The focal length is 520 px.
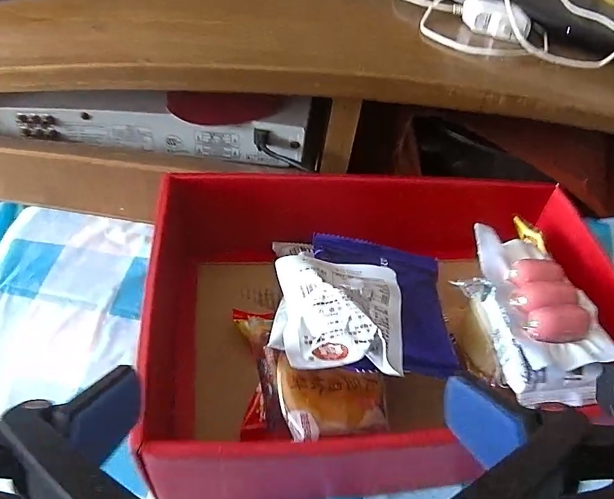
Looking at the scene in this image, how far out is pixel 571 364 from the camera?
0.23 m

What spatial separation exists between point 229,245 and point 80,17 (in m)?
0.22

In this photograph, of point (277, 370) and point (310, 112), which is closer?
point (277, 370)

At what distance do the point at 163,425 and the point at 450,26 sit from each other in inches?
14.62

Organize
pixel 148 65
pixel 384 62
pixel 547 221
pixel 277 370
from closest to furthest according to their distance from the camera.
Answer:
pixel 277 370, pixel 148 65, pixel 384 62, pixel 547 221

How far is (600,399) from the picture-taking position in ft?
0.50

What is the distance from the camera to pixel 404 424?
276 mm

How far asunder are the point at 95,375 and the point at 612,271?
0.33 meters

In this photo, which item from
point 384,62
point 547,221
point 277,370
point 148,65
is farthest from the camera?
point 547,221

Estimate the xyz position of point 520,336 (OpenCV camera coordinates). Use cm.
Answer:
(10.8, 4.4, 24.4)

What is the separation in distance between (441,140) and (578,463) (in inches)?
14.66

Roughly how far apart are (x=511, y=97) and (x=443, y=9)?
0.502ft

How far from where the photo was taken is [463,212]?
35.6 centimetres

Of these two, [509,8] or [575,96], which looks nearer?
[575,96]

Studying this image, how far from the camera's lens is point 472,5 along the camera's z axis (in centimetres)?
39.6

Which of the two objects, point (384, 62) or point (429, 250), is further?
point (429, 250)

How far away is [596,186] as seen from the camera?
16.94 inches

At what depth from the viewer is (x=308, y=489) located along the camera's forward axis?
22.7cm

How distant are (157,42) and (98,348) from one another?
202 mm

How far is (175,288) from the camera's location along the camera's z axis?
11.76 inches

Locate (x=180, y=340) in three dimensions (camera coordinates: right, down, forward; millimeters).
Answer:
(-73, 53, 292)

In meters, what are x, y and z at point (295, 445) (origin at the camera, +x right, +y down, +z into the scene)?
(-0.004, 0.077, 0.196)

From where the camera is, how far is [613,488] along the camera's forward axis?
2.46 inches
